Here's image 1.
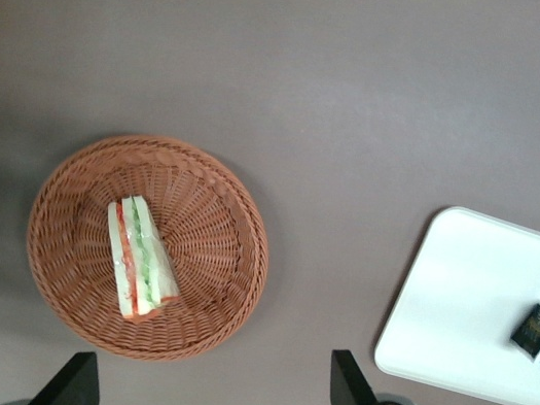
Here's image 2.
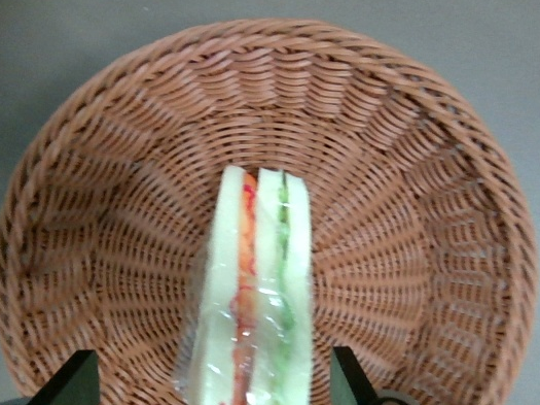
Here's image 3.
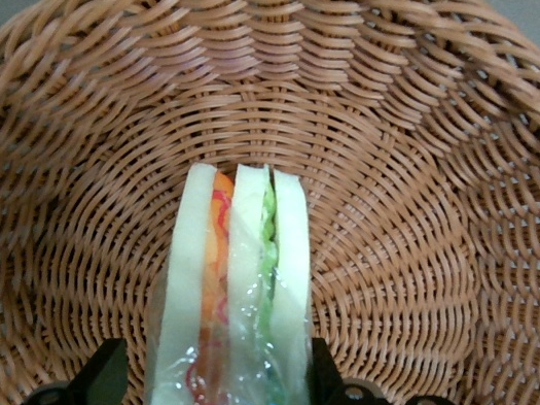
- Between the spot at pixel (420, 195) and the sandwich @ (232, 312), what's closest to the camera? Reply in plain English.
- Comparing the spot at pixel (420, 195) and the sandwich @ (232, 312), the smaller distance from the camera belongs to the sandwich @ (232, 312).
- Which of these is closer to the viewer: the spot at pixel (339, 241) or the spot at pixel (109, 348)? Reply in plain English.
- Of the spot at pixel (339, 241) and the spot at pixel (109, 348), the lower depth value goes to the spot at pixel (109, 348).
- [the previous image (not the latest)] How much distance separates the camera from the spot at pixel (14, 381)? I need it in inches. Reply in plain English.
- The depth of the spot at pixel (14, 381) is 8.3 in.
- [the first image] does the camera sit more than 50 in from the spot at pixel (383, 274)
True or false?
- False
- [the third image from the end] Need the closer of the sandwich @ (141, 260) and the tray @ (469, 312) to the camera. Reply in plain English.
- Comparing the sandwich @ (141, 260) with the tray @ (469, 312), the nearer to the camera is the sandwich.
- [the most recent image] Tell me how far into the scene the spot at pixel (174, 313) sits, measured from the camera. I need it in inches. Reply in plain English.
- The camera is separated from the spot at pixel (174, 313) by 5.0 in.
